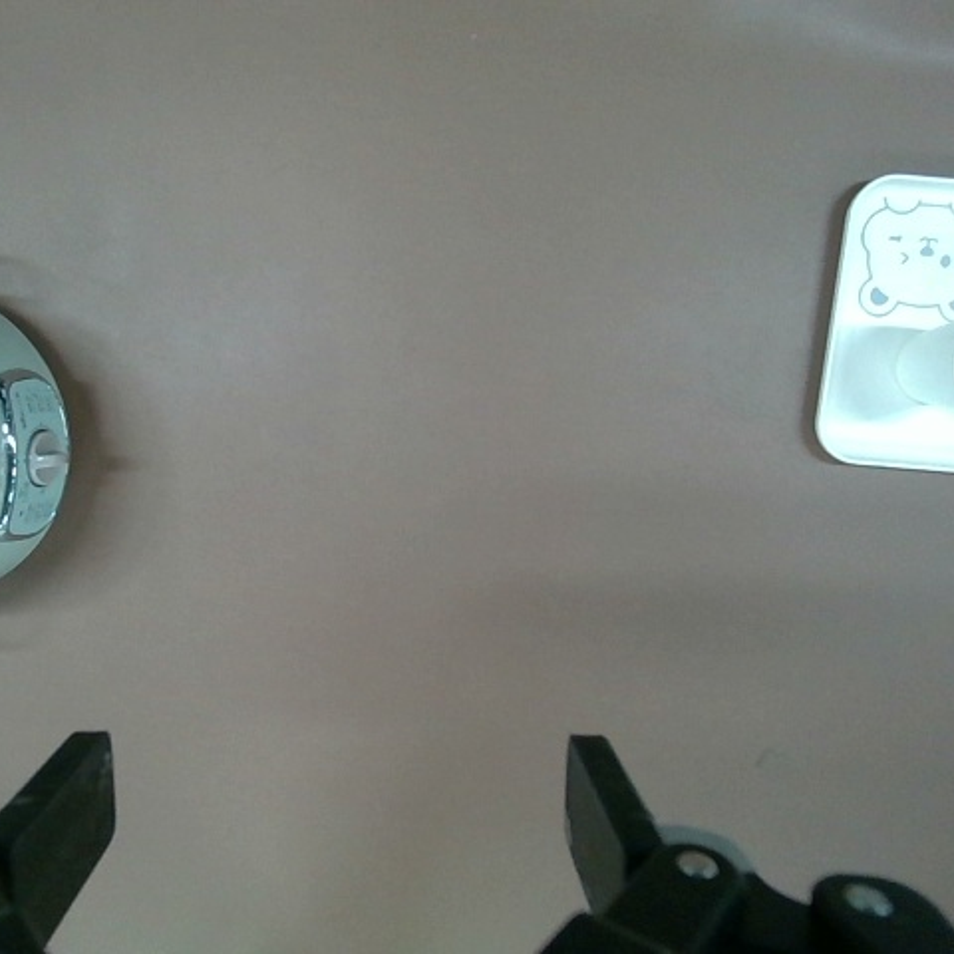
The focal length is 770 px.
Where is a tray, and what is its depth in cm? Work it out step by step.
Location: (909, 408)
Edge pixels: (913, 469), (936, 178)
Size in pixels = √((936 - 913)² + (469 - 178)²) = 292 px
Real size ≈ 22.3 cm
Depth = focal length × real size / size in pixels = 770 × 22.3 / 292 = 58.8 cm
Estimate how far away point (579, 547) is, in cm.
63.0
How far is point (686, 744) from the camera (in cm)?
64.7
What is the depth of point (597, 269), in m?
0.603
